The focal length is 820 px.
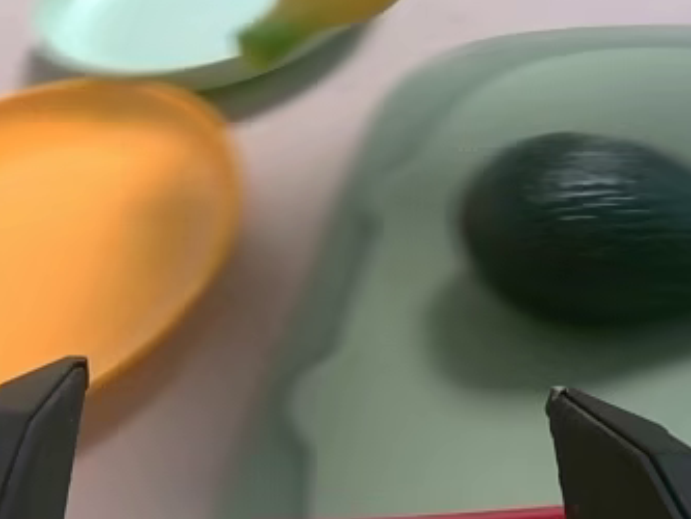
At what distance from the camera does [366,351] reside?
279 millimetres

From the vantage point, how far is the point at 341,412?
263mm

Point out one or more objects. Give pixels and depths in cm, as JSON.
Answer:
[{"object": "mint plate", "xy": [158, 3], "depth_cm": 45.3}]

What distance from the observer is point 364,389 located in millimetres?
269

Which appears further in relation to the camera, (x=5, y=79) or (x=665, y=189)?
(x=5, y=79)

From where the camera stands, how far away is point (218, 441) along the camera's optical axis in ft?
0.841

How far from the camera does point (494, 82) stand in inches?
14.55

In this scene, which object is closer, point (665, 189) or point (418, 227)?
point (665, 189)

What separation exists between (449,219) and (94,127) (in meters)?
0.169

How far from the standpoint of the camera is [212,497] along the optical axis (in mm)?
241

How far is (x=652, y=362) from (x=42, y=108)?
0.286m

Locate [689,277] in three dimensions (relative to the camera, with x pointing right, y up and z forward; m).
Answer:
(0.092, -0.005, 0.233)

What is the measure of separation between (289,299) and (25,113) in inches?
6.99

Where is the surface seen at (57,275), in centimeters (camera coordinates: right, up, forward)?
(-11.3, -0.6, 31.4)

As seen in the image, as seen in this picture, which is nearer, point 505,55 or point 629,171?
point 629,171

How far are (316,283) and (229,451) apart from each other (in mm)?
76

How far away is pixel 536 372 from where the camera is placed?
0.261 metres

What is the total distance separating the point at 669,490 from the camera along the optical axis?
0.095 m
